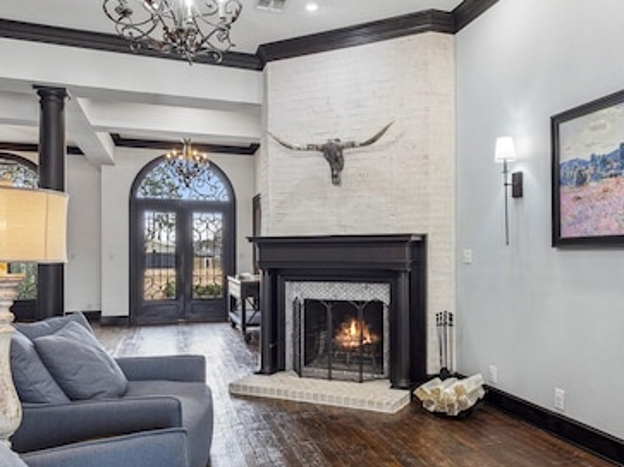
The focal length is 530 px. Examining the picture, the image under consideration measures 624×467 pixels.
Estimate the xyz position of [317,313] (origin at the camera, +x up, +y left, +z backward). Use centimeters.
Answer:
(-77, -7, -511)

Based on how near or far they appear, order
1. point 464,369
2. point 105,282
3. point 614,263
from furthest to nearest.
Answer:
point 105,282 > point 464,369 > point 614,263

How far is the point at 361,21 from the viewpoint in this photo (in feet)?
15.7

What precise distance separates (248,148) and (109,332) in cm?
391

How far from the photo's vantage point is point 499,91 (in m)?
3.98

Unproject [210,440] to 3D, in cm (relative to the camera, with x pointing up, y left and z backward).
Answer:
(-121, 58, -313)

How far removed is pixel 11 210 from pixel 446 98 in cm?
372

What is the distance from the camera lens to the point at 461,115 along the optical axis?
4556 millimetres

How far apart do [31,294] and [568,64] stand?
942 centimetres

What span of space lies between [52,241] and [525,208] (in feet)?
9.79

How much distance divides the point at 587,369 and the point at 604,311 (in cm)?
40

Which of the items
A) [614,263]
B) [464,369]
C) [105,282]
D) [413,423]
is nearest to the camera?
[614,263]

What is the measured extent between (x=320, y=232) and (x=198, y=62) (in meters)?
2.19

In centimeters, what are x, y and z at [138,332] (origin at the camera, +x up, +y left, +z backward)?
(-156, 269, -859)

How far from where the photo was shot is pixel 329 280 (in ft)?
16.2

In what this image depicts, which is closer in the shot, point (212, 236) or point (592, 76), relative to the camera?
point (592, 76)

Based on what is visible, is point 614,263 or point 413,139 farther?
point 413,139

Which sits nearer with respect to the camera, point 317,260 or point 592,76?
point 592,76

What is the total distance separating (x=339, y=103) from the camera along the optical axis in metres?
5.00

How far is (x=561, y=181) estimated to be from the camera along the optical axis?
3.27m

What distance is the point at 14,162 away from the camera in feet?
31.3

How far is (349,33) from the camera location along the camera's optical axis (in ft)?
16.2

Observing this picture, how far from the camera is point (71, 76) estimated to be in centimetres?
521
